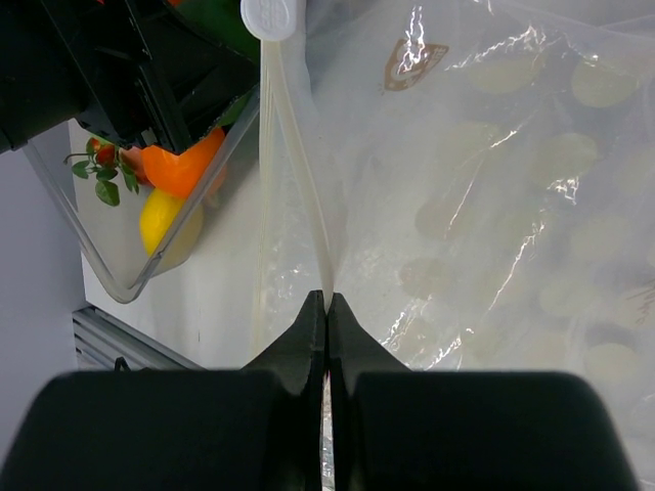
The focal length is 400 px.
1. Quick one: depth of point (60, 171) in centimeters?
46.8
2. Which object has the greater depth, point (501, 124) or point (183, 286)?
point (183, 286)
3. How much distance separates the camera from point (474, 219) in centimeters?
28.1
4. Does the camera see point (567, 252) from a shorter distance than point (61, 91)? (yes/no)
no
5. What's the distance from my viewpoint to point (393, 277) in centimeters?
32.4
